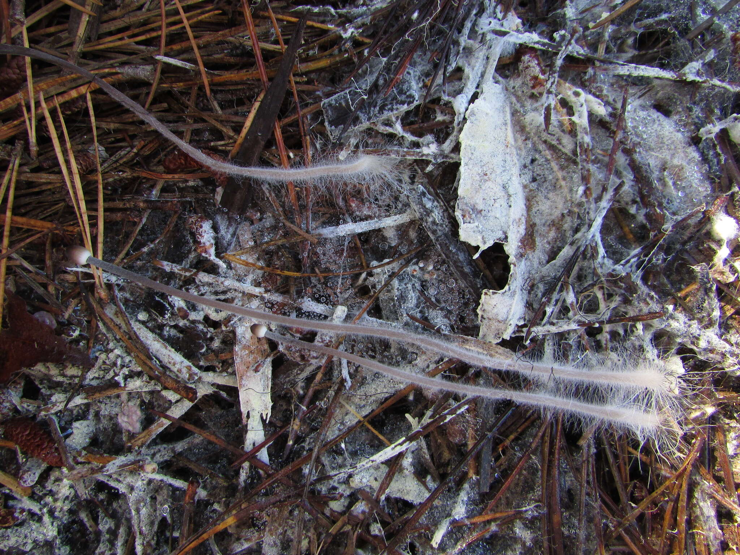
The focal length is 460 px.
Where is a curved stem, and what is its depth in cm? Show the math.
Position in the image: (420, 340)
Opposite edges: (86, 260), (664, 389)
Apparent span = √((664 - 86)² + (389 - 260)²) = 592 px
True span ≈ 11.8 cm
Depth = focal length × true span / apparent span = 460 × 11.8 / 592 = 9.2 cm
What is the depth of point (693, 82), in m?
0.09
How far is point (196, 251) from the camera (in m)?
0.10
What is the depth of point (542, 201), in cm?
9.5
